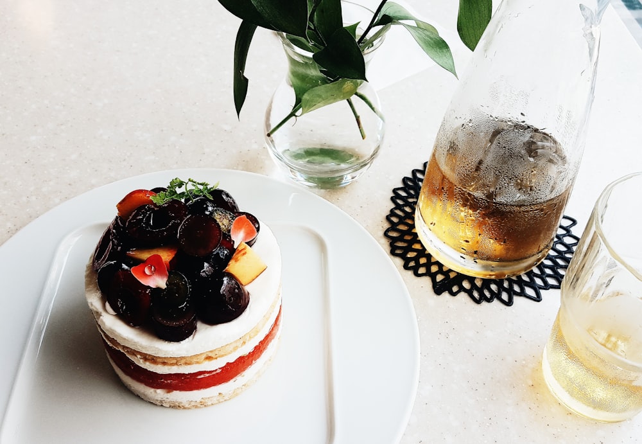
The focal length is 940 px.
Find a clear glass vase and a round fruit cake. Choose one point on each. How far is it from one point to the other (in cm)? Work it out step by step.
Clear glass vase: pixel (325, 126), depth ≈ 46.0 cm
Round fruit cake: pixel (185, 294), depth ≈ 36.8 cm
Offset in the image plane ≈ 9.3 cm
Depth offset = 46.0 - 36.8 = 9.2 cm
Straight-line distance = sqrt(offset in the image plane^2 + depth offset^2) = sqrt(9.3^2 + 9.2^2) = 13.1 cm
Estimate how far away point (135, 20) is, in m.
0.600
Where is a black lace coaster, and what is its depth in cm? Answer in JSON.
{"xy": [466, 283], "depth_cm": 45.2}
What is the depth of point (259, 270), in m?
0.397
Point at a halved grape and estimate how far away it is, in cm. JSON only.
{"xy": [173, 310], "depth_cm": 36.7}
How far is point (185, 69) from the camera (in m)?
0.564
